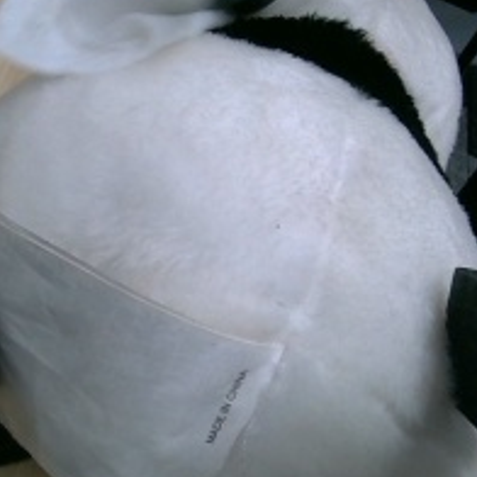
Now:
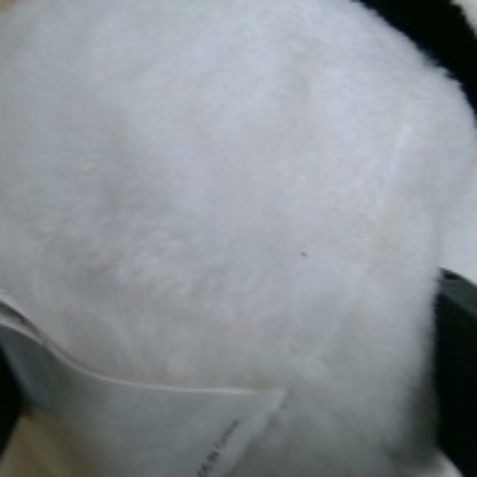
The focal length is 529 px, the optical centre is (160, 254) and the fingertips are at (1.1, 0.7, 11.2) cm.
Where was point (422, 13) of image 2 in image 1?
[350, 60]
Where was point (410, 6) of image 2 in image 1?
[340, 55]
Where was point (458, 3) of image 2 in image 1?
[380, 51]
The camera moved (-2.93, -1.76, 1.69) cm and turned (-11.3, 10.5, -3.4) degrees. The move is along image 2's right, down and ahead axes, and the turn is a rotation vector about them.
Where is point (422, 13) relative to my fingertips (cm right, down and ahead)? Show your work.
Match in image 1: (350, 60)
Lens distortion: small
With the camera's turn undone = (350, 60) rotated by (11.3, -10.5, 3.4) degrees = (273, -46)
Disparity in x = 273 − 422 = -149 px
Pixels from centre = 273 − 160 = 113 px
Depth = (focal length × move right − pixels from centre × move ahead) ÷ disparity = (529 × (-2.93) − 113 × 1.69) ÷ (-149) = (-1549.97 − 190.97) ÷ (-149) = -1740.94 ÷ (-149) = 11.7 cm
Right of the camera = (x − centre x) × depth ÷ focal length = (422 − 160) × 11.7 ÷ 529 = 5.8 cm
Down from the camera = (y − centre y) × depth ÷ focal length = (13 − 254) × 11.7 ÷ 529 = -5.3 cm
Offset = (right, down, depth) − fingertips = (5.8, -5.3, 11.7) − (1.1, 0.7, 11.2) = (4.7, -6.0, 0.5) cm
Between the fingers? no
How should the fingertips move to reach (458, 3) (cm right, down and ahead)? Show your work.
Match in image 1: (380, 51)
Lens distortion: small
With the camera's turn undone = (380, 51) rotated by (11.3, -10.5, 3.4) degrees = (303, -51)
Disparity in x = 303 − 458 = -155 px
Pixels from centre = 303 − 160 = 143 px
Depth = (focal length × move right − pixels from centre × move ahead) ÷ disparity = (529 × (-2.93) − 143 × 1.69) ÷ (-155) = (-1549.97 − 241.67) ÷ (-155) = -1791.64 ÷ (-155) = 11.6 cm
Right of the camera = (x − centre x) × depth ÷ focal length = (458 − 160) × 11.6 ÷ 529 = 6.5 cm
Down from the camera = (y − centre y) × depth ÷ focal length = (3 − 254) × 11.6 ÷ 529 = -5.5 cm
Offset = (right, down, depth) − fingertips = (6.5, -5.5, 11.6) − (1.1, 0.7, 11.2) = (5.4, -6.2, 0.4) cm
Between the fingers? no
